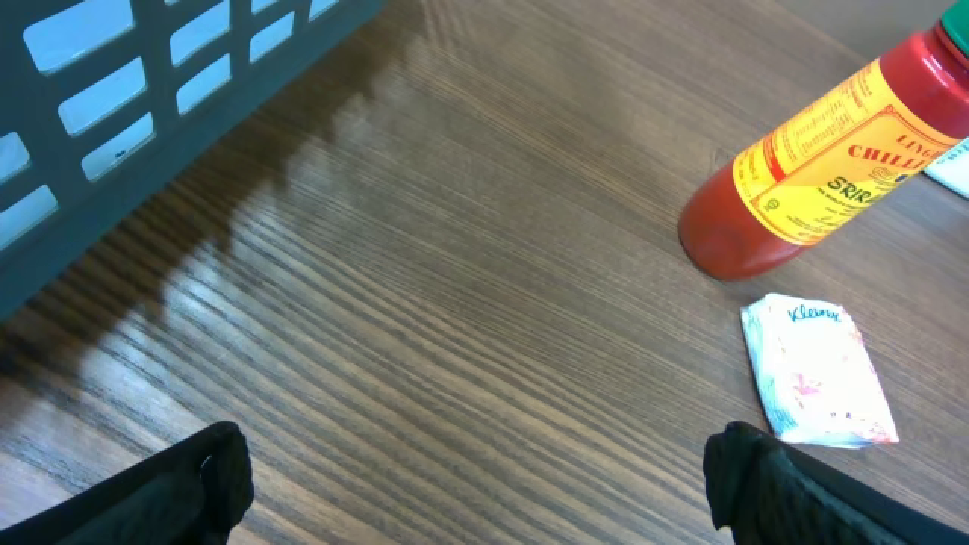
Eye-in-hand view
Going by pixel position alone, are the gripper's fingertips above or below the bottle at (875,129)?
below

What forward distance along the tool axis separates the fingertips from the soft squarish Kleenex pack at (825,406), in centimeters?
about 11.0 cm

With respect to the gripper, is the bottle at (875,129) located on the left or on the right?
right

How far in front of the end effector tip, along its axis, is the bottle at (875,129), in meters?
about 0.130 m

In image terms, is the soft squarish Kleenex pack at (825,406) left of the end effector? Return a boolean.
false

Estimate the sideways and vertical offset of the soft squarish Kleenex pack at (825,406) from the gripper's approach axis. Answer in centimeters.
right 16.2 cm; down 8.6 cm

